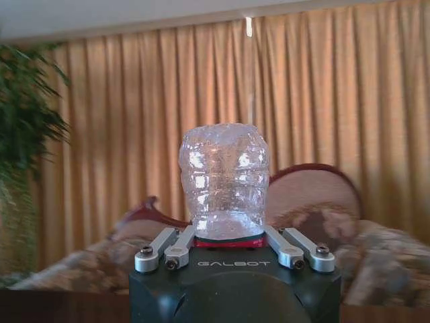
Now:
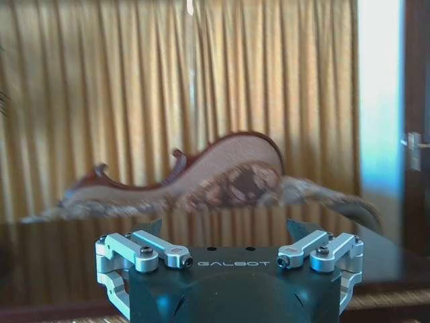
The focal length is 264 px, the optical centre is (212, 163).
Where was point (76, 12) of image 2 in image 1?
[138, 44]
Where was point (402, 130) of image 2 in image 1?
out of view
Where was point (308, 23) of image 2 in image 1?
[390, 34]
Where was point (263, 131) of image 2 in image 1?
[333, 163]
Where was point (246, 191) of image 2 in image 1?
[316, 241]
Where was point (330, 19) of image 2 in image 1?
[420, 27]
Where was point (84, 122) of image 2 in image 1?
[140, 150]
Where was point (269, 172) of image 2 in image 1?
[343, 216]
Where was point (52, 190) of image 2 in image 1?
[107, 217]
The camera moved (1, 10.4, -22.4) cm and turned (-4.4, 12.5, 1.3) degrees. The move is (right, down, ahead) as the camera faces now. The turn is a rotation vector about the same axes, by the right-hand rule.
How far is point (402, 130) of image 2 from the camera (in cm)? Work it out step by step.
Match in image 1: out of view, so can't triangulate
Depth ≈ 174.4 cm
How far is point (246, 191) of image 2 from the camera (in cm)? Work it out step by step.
Match in image 1: (316, 241)
Lens distortion: small
With the camera's turn undone = (316, 241) rotated by (4.4, -12.5, -1.3) degrees = (254, 214)
Parallax in y = 214 − 191 = 23 px
Pixels from centre = 214 − 163 = 51 px
Depth = (focal length × move down − pixels from centre × move ahead) ÷ parallax = (264 × 10.4 − 51 × (-22.4)) ÷ 23 = (2745.6 − (-1142.4)) ÷ 23 = 3888 ÷ 23 = 169.0 cm
